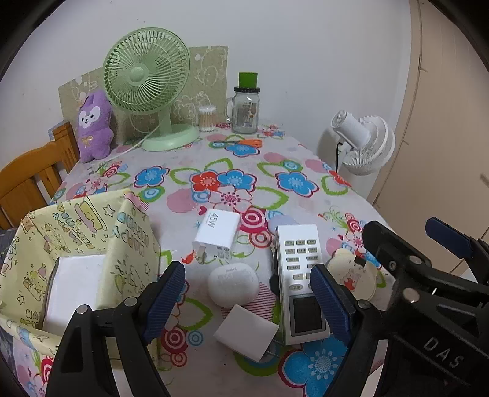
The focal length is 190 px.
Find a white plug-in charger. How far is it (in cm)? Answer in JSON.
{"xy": [214, 240], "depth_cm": 20.6}
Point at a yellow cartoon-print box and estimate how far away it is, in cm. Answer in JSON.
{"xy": [106, 223], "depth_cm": 16.1}
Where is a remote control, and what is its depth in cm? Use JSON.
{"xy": [304, 323], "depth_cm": 14.5}
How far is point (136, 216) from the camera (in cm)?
15.4
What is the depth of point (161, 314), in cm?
7.5
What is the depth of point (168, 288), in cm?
8.8
